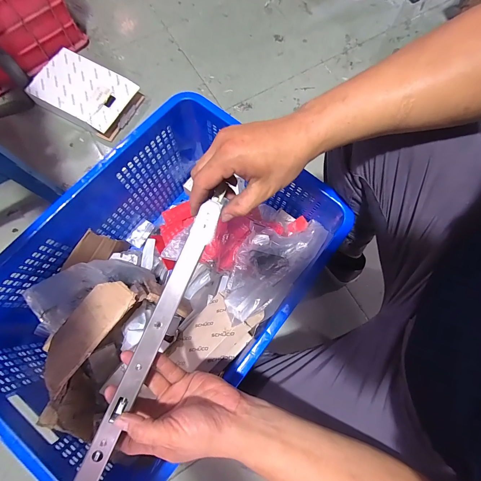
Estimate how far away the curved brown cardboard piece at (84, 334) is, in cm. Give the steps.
Edges: (123, 283), (44, 382)
True span ≈ 20.7 cm
Span in pixels = √((123 - 44)² + (382 - 283)²) = 127 px
Focal length ≈ 270 px
Distance = focal length · true span / span in pixels = 270 · 20.7 / 127 = 44.0 cm
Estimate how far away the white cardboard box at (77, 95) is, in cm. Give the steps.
Edges: (39, 70), (131, 119)
True span ≈ 32.9 cm
Span in pixels = √((131 - 39)² + (119 - 70)²) = 104 px
Distance = focal length · true span / span in pixels = 270 · 32.9 / 104 = 85.4 cm
